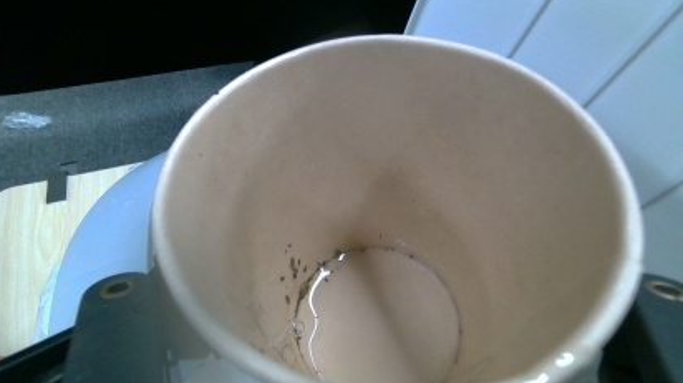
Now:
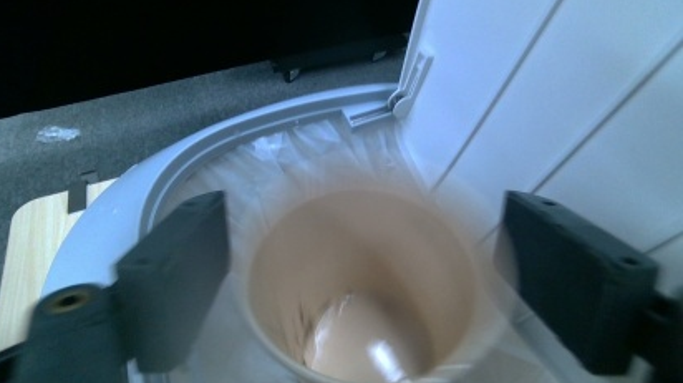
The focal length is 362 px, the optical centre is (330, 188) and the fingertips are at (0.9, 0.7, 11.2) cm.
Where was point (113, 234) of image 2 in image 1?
[125, 224]
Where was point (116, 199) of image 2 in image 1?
[129, 192]
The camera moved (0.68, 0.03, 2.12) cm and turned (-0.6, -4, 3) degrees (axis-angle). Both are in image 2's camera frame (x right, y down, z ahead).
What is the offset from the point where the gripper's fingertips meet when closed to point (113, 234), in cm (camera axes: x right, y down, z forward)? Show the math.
Match in image 1: (125, 224)
Lens distortion: small
Corrected for the turn = (125, 224) rotated by (0.6, 4, -3) degrees = (159, 229)
Disparity in x = 159 - 113 = 46 px
Pixels from centre = 159 - 330 = -171 px
Depth = (focal length * move right - pixels from centre * move ahead) / disparity = (362 * 0.68 - (-171) * 2.12) / 46 = (246.16 - (-362.52)) / 46 = 608.68 / 46 = 13.2 cm
Right of the camera = (x - centre x) * depth / focal length = (113 - 330) * 13.2 / 362 = -7.9 cm
Down from the camera = (y - centre y) * depth / focal length = (234 - 188) * 13.2 / 362 = 1.7 cm
Offset = (right, down, depth) - fingertips = (-7.9, 1.7, 13.2) - (0.9, 0.7, 11.2) = (-8.8, 1.0, 2.0) cm
Between the fingers? no
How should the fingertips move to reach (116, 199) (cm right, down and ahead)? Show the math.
Match in image 1: (129, 192)
Lens distortion: small
Corrected for the turn = (129, 192) rotated by (0.6, 4, -3) degrees = (161, 198)
Disparity in x = 161 - 116 = 45 px
Pixels from centre = 161 - 330 = -169 px
Depth = (focal length * move right - pixels from centre * move ahead) / disparity = (362 * 0.68 - (-169) * 2.12) / 45 = (246.16 - (-358.28)) / 45 = 604.44 / 45 = 13.4 cm
Right of the camera = (x - centre x) * depth / focal length = (116 - 330) * 13.4 / 362 = -7.9 cm
Down from the camera = (y - centre y) * depth / focal length = (199 - 188) * 13.4 / 362 = 0.4 cm
Offset = (right, down, depth) - fingertips = (-7.9, 0.4, 13.4) - (0.9, 0.7, 11.2) = (-8.8, -0.3, 2.2) cm
Between the fingers? no
